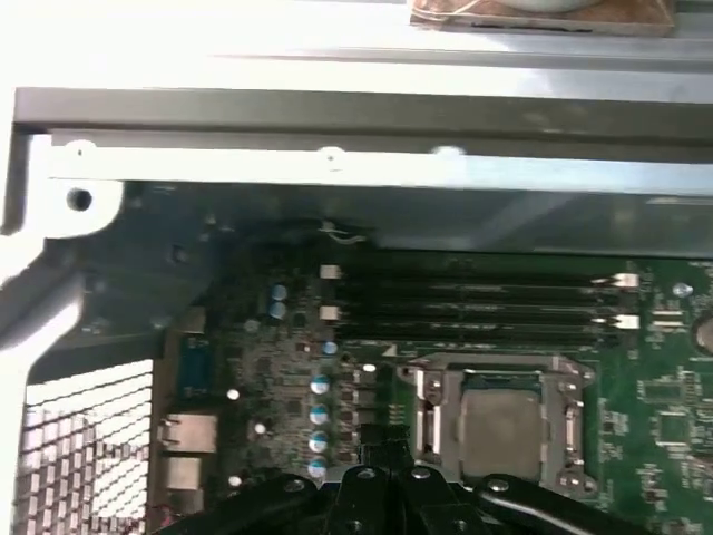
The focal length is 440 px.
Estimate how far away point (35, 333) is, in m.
0.100
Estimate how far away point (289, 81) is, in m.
0.268
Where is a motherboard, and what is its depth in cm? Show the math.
Location: (558, 372)
Opposite edges: (455, 475), (469, 253)
Size in the image = √((469 - 455)² + (475 - 253)²) = 222 px
Physical size ≈ 11.3 cm
Depth = focal length · physical size / size in the image = 440 · 11.3 / 222 = 22.4 cm
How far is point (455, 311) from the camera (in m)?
0.231
